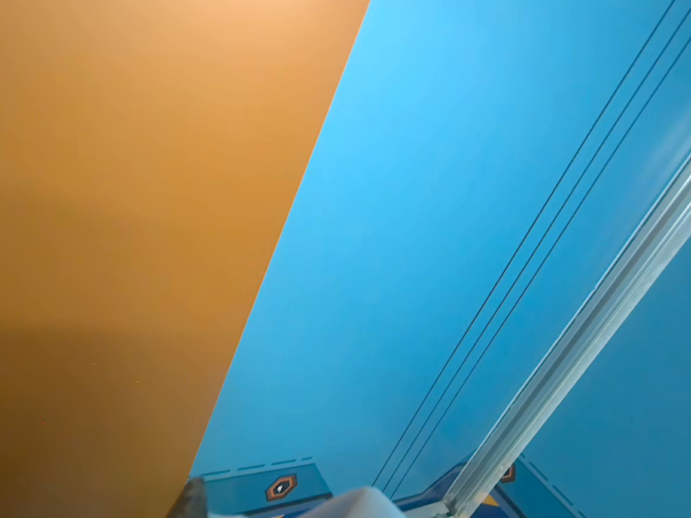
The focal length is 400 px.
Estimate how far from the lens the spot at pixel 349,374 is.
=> About 17.6 inches.
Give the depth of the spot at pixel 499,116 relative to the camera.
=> About 15.2 inches.
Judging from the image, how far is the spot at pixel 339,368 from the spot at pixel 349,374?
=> About 0.8 inches.
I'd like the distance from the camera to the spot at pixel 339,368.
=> About 17.0 inches.
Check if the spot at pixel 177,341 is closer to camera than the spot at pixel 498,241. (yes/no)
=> Yes.
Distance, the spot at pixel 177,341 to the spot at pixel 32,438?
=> About 4.9 inches.
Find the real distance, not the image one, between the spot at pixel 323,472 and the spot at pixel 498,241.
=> About 13.6 inches.
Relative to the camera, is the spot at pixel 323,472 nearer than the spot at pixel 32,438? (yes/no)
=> No.
